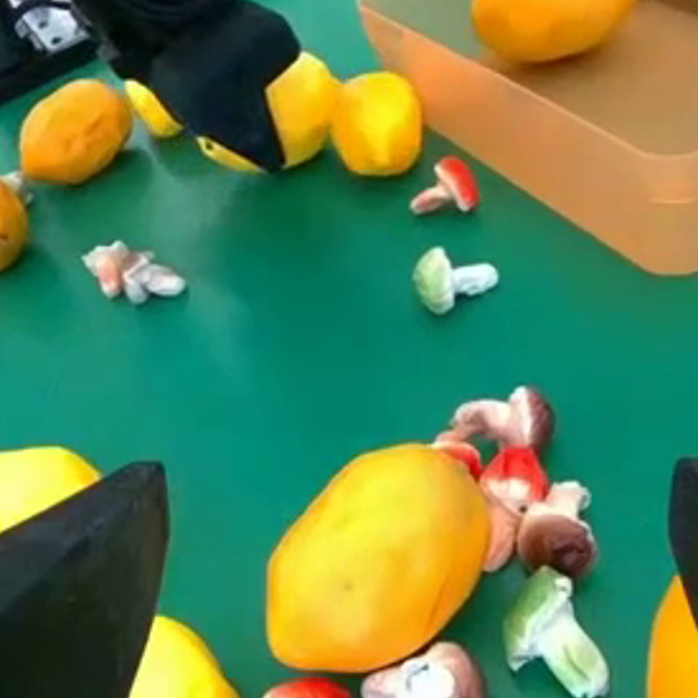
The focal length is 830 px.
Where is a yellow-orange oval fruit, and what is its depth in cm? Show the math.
Pixel: (379, 554)
Edge pixels: (288, 665), (463, 467)
Size in pixels = √((463 − 288)² + (665 − 467)²) = 264 px
Physical size ≈ 7.8 cm
Depth = focal length × physical size / size in pixels = 830 × 7.8 / 264 = 24.5 cm
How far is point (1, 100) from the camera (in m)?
0.683
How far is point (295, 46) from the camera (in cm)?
36.4
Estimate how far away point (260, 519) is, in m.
0.319
